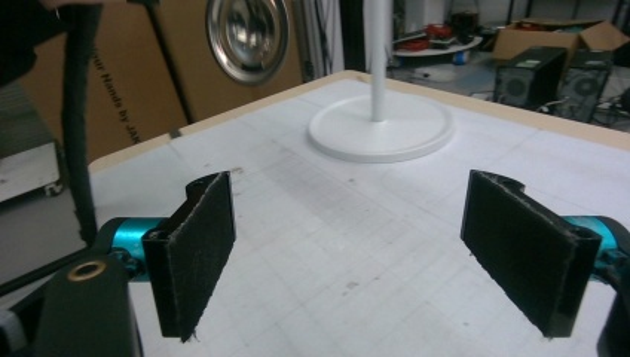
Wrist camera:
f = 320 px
So how far away from us is the surface at 348,320 in this picture in m? Roughly is fine. Answer in JSON.
Answer:
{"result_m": 0.23}
What's the straight distance from the surface at 156,243 over to the surface at 401,119 in m? Roughly is fine. Answer in JSON.
Answer:
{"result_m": 0.44}
Please tell me the depth of the surface at 401,119 as seen from the camera. [m] Roughly is fine. Answer in JSON.
Answer:
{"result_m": 0.47}
the depth at the surface at 394,261 in m? Roughly is fine. Answer in JSON.
Answer:
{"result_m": 0.27}
Checking: how far is the surface at 603,106 from my camera right now in m? Roughly is fine. Answer in JSON.
Answer:
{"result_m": 1.59}
